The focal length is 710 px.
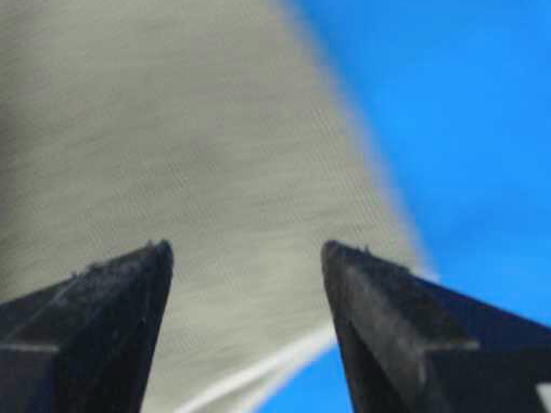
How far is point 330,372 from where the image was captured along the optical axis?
25.9 centimetres

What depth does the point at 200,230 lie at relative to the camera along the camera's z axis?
0.249 m

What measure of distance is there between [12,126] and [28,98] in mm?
11

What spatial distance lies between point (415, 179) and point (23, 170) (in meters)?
0.141

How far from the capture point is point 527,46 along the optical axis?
0.879 feet

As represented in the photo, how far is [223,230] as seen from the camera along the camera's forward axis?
250 millimetres

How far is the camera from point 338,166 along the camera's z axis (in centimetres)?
25.7

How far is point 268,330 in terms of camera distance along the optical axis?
9.94 inches

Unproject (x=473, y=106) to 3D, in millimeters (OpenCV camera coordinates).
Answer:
(74, -37, 267)

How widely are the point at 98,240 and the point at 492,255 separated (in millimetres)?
146

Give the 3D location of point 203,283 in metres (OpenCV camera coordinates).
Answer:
(-0.026, 0.027, 0.249)

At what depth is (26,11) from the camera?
0.785 feet

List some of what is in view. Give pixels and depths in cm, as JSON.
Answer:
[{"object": "towel", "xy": [76, 104], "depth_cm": 24.2}]

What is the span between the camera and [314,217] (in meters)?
0.255

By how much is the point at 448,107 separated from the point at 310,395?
11.8 centimetres
